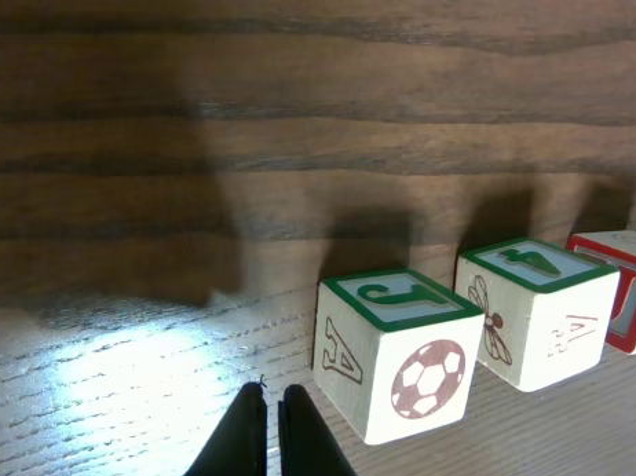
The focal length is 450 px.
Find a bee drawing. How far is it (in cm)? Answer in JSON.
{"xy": [494, 345], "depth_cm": 12.4}
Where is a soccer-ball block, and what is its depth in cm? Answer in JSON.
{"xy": [397, 325], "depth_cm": 9.6}
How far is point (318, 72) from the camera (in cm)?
10.0
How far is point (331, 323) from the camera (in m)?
0.11
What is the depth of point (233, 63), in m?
0.09
